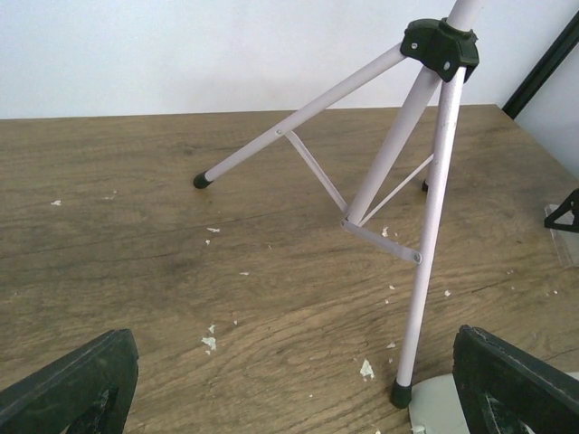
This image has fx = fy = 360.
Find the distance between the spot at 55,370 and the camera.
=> 68 mm
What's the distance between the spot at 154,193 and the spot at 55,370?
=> 411 mm
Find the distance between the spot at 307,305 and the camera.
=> 400 mm
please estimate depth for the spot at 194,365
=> 334 mm
